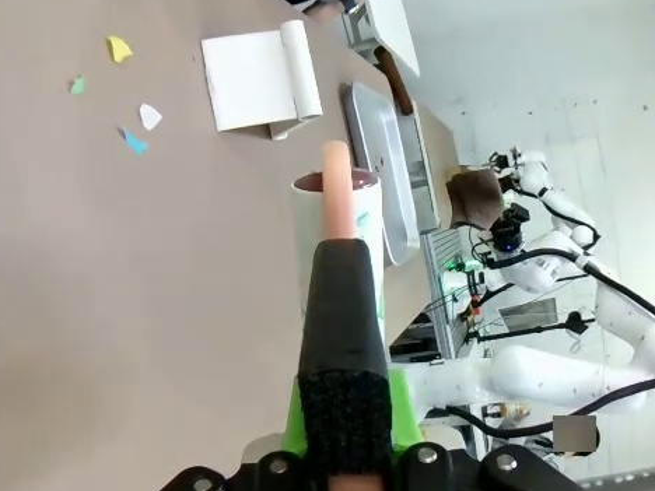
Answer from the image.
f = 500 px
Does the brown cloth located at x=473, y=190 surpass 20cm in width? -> No.
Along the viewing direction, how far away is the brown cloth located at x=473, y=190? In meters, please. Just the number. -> 1.090
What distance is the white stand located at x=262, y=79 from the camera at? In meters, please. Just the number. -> 0.501
